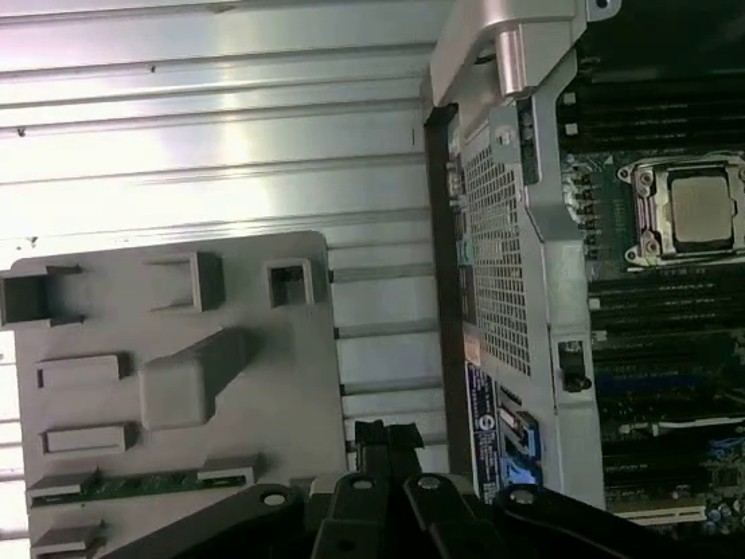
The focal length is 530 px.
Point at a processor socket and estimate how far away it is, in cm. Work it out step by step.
Pixel: (697, 202)
Edge pixels: (690, 156), (699, 263)
Apparent span = √((699 − 690)² + (263 − 156)²) = 107 px
Physical span ≈ 7.3 cm
Distance from the camera = focal length × physical span / apparent span = 530 × 7.3 / 107 = 36.2 cm
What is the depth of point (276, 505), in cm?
10.6
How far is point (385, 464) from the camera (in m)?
0.14
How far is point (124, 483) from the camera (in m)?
0.35
